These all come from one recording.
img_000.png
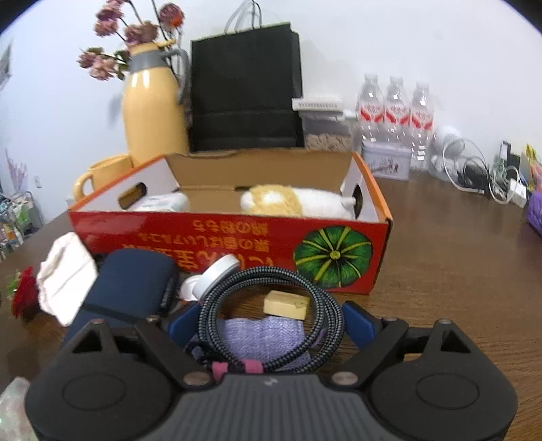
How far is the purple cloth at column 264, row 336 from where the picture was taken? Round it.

Maybe 16 cm.

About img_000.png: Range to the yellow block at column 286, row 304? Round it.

The camera is 18 cm from the yellow block at column 286, row 304.

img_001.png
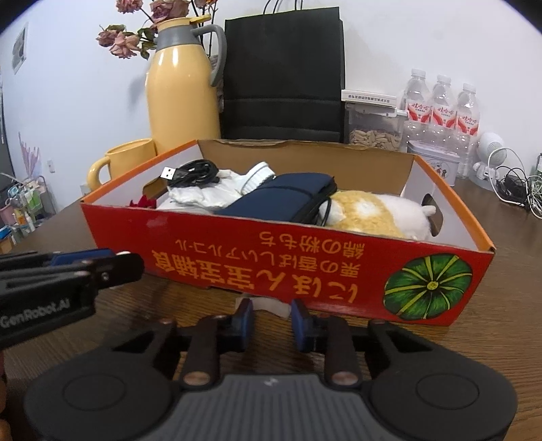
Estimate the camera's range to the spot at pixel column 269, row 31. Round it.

Approximately 38 cm.

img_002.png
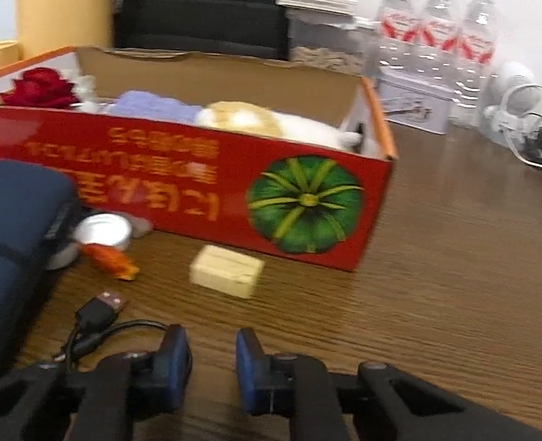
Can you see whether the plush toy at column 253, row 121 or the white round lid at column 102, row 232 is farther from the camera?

Looks like the plush toy.

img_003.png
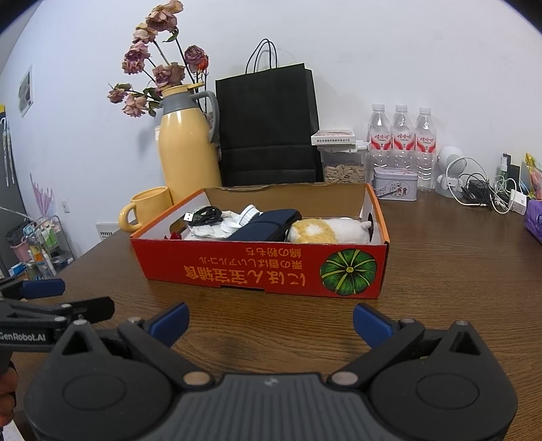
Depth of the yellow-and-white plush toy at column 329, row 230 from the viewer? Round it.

Estimated at 31 cm.

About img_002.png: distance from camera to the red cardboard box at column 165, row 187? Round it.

Its depth is about 22 cm.

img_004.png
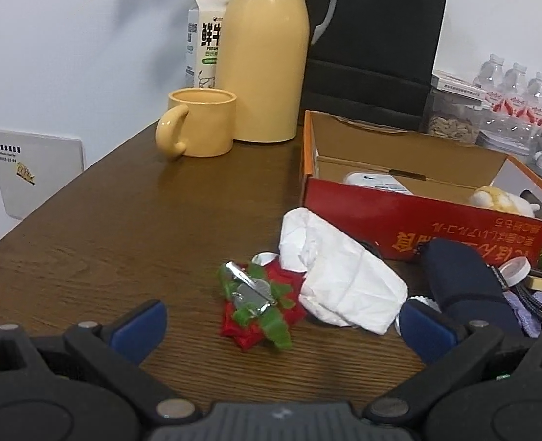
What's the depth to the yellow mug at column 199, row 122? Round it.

The depth is 46 cm.

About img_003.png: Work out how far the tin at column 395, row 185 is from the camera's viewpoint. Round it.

Around 52 cm.

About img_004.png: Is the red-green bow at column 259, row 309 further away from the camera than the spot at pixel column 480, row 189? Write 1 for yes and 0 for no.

0

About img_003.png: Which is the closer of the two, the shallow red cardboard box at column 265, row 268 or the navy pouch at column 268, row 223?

The shallow red cardboard box is in front.

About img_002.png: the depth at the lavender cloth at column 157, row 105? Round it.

I'd say 33 cm.

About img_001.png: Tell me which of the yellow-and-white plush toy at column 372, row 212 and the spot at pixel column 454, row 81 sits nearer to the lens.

I'd say the yellow-and-white plush toy at column 372, row 212.

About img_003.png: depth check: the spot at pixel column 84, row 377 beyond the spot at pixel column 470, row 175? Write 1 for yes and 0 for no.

0

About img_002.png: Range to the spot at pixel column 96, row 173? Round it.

Roughly 22 cm from the viewpoint.

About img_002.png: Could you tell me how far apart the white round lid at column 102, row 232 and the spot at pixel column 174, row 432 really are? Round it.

Around 12 cm.

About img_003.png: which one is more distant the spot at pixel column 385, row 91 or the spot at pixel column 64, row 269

the spot at pixel column 385, row 91

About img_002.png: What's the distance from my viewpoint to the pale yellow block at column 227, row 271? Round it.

About 20 cm from the camera.

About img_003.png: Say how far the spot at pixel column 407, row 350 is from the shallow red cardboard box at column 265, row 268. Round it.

I get 21 cm.

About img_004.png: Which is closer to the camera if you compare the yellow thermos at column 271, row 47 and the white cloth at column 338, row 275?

The white cloth is closest.

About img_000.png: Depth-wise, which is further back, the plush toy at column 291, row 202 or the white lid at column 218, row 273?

That would be the plush toy.

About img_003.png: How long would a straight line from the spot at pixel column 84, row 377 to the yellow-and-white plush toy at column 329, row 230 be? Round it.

29 cm

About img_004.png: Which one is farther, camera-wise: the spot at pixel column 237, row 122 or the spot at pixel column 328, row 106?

The spot at pixel column 328, row 106 sits farther back.

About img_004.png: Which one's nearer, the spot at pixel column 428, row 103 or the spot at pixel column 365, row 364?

The spot at pixel column 365, row 364 is in front.

